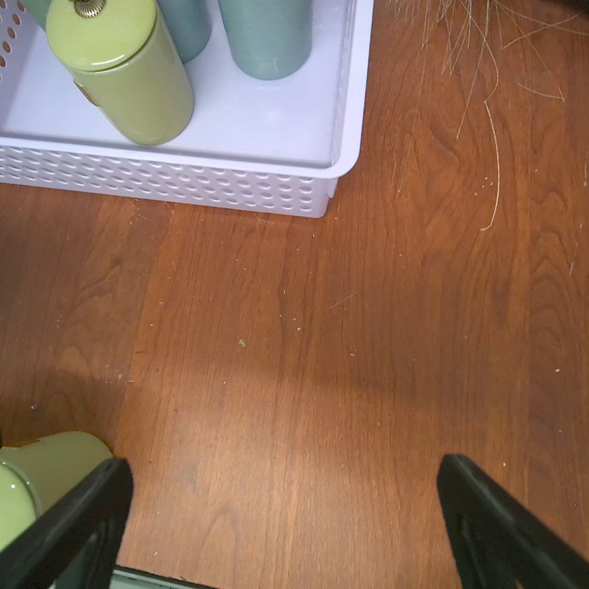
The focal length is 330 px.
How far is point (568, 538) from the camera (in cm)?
22.4
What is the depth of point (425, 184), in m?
0.279
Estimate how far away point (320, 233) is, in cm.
27.5
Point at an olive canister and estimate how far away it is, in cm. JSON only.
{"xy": [107, 38], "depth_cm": 21.5}
